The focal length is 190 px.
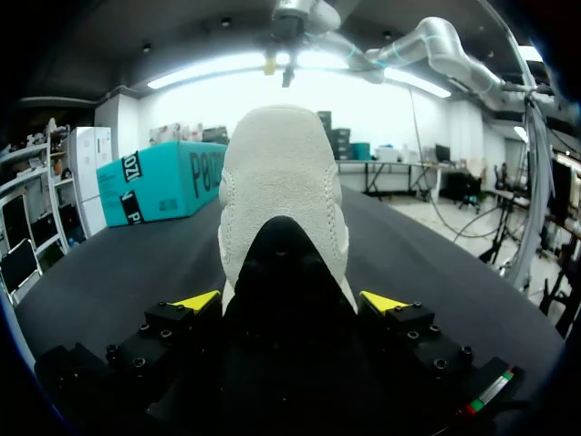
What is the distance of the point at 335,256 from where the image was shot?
0.097 metres

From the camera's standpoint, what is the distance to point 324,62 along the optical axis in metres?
2.389

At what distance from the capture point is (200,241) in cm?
24.2

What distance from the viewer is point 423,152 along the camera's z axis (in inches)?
122.31

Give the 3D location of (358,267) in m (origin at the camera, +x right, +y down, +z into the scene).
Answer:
(0.062, 0.045, 0.164)

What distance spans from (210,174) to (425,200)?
3.887m

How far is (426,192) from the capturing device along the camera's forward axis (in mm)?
3136

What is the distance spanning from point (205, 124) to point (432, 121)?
451.5 centimetres

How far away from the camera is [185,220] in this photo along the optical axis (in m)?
0.342

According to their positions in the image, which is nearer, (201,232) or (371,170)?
(201,232)

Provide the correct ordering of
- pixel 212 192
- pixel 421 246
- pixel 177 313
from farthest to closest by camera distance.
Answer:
pixel 212 192 → pixel 421 246 → pixel 177 313

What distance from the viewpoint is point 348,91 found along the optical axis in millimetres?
2684

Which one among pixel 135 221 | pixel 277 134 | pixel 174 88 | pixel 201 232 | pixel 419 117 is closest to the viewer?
pixel 277 134

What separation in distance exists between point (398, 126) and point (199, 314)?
3932 mm

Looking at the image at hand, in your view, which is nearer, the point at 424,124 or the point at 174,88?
the point at 174,88

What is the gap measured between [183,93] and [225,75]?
0.809 m

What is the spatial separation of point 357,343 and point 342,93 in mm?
3504

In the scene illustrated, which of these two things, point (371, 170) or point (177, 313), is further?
point (371, 170)

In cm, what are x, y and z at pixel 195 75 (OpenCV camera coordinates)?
(-159.0, -241.7, 228.5)

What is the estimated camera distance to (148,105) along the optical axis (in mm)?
2420

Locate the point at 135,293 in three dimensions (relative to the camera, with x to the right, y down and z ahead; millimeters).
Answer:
(-149, 71, 129)

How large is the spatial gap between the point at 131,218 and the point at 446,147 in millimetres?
4920

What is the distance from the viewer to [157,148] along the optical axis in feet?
0.976
